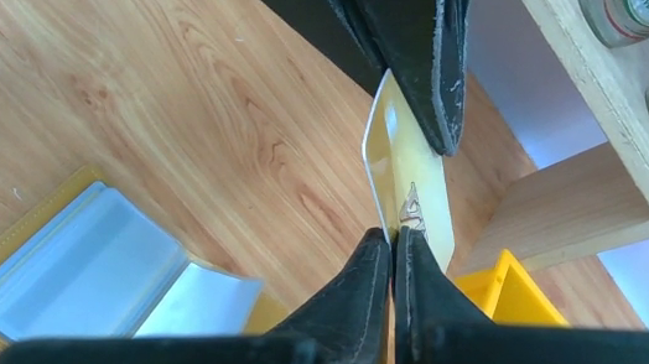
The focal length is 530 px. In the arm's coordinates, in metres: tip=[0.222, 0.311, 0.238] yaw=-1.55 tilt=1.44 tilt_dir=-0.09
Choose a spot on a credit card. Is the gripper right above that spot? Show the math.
Credit card: at (404, 164)
Going straight down, the gripper lands at: (116, 363)
Offset right in the picture ~ -0.001 m
Offset up in the picture ~ 0.018 m
Picture right, in the arm's axes = (cos(yaw), sin(yaw)) = (cos(-1.55), sin(-1.55)) = (0.021, -1.000)
Picture up, in the arm's axes = (-sin(yaw), cos(yaw)) = (1.000, 0.021)
Move = offset right * picture right + offset up * picture up = -0.001 * (0.021, -1.000) + 0.018 * (1.000, 0.021) = (0.018, 0.001) m
Target = tip + move = (0.222, 0.311) + (0.018, 0.001) = (0.240, 0.312) m
Distance to move = sqrt(0.018**2 + 0.001**2) = 0.018 m
Lined up (within 0.02 m)? 0.018 < 0.02, so yes
